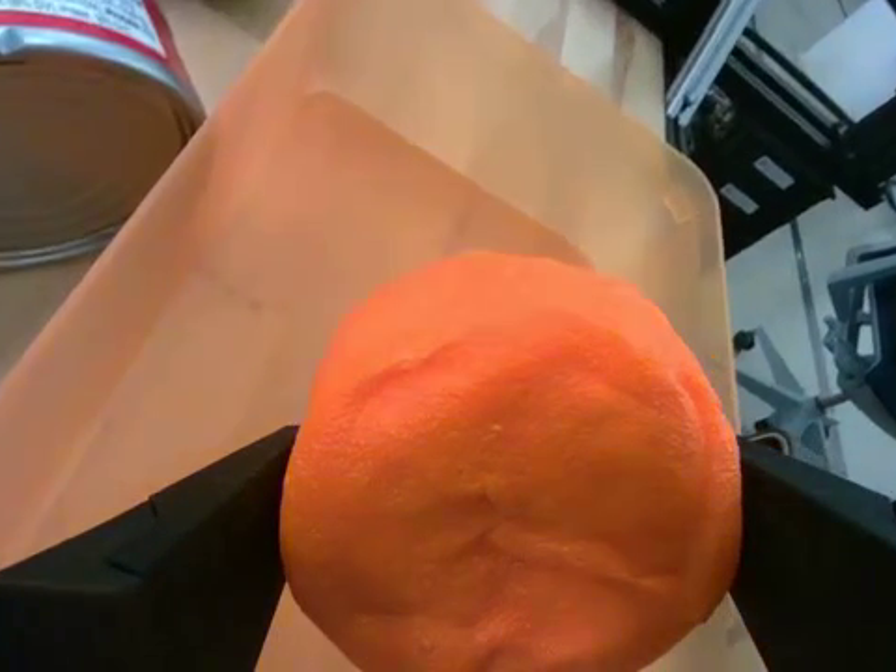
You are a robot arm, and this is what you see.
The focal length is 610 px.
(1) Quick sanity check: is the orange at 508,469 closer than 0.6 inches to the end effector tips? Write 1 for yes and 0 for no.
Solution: 0
